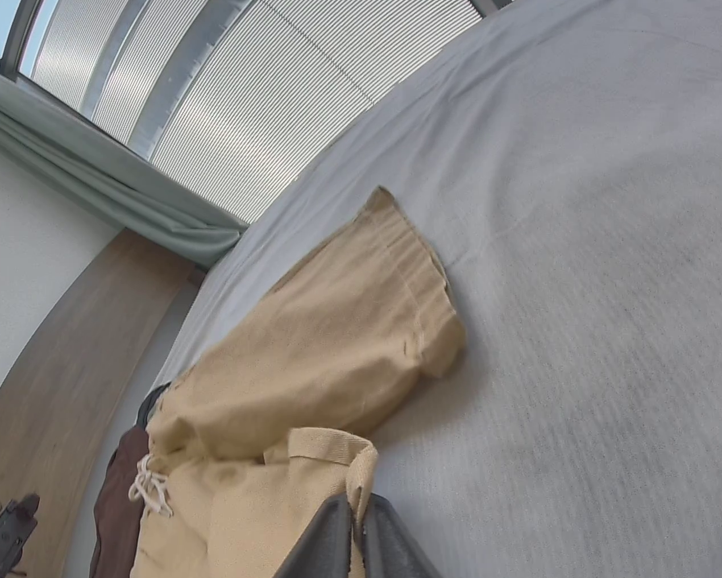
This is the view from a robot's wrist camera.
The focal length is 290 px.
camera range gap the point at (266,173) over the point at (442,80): 70.4 cm
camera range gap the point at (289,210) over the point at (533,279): 57.2 cm
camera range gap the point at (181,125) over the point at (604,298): 92.0 cm
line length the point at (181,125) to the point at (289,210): 79.0 cm
